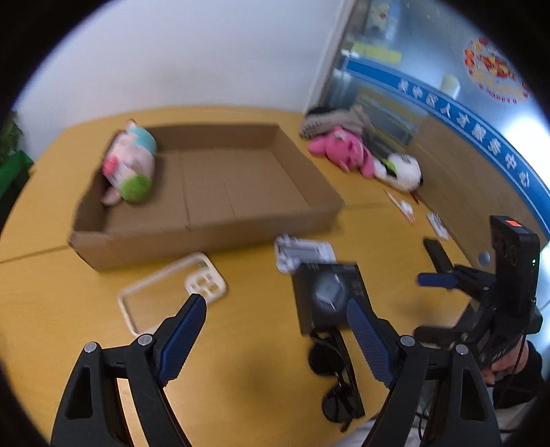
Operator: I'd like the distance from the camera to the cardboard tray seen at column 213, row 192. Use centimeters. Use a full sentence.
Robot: The camera sees the cardboard tray seen at column 213, row 192 at a depth of 40.9 cm.
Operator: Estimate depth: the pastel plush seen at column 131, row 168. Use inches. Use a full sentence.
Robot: Relative to the camera, the pastel plush seen at column 131, row 168 sits at a depth of 11.0 in.
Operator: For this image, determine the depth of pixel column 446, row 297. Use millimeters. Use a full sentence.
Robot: Looking through the camera, pixel column 446, row 297 is about 391 mm away.
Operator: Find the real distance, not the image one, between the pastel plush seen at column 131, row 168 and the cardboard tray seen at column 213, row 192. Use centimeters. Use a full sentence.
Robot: The distance separating the pastel plush seen at column 131, row 168 and the cardboard tray seen at column 213, row 192 is roughly 17.6 cm.
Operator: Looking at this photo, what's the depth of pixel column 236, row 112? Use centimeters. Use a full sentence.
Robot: Pixel column 236, row 112 appears at a camera distance of 81.3 cm.
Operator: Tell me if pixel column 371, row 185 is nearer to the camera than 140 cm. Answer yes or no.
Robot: yes
